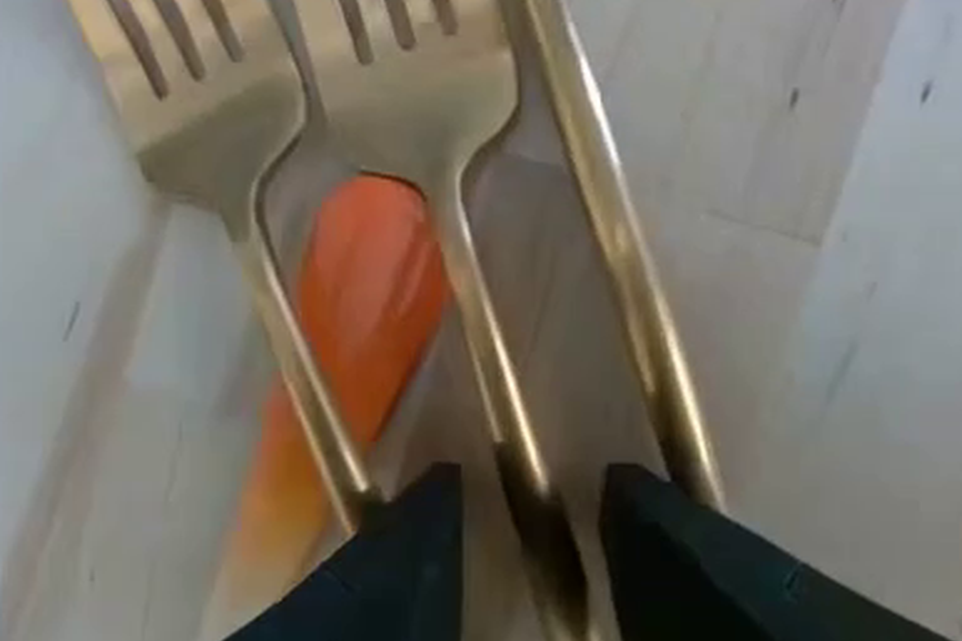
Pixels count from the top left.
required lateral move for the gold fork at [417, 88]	Left.
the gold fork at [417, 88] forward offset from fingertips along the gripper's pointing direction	19 millimetres.
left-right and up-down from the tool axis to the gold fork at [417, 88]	Left: 18 millimetres / up: 52 millimetres.
